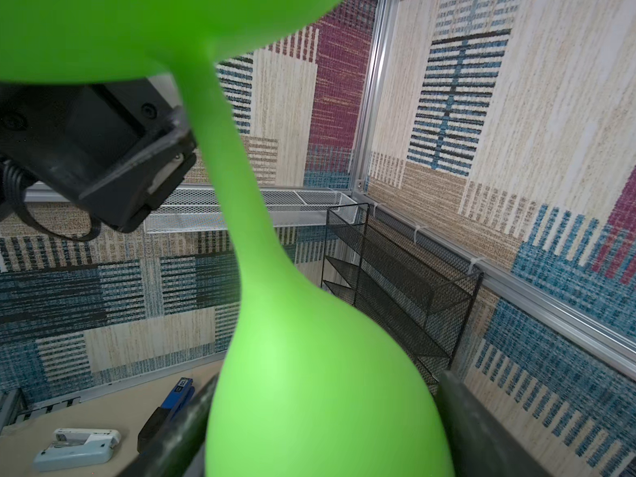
Query: What depth would a depth sensor at the camera report for the spot at [10, 114]? (in cm) Reply in plain English.
Result: Close to 12.8 cm.
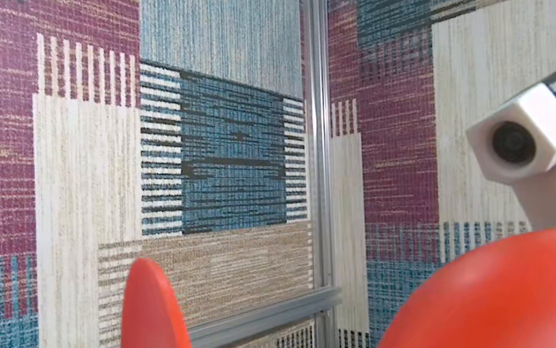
Query: What depth would a depth sensor at the camera report for the spot at [509, 64]? (in cm) Reply in plain English.
Result: Close to 74.0 cm.
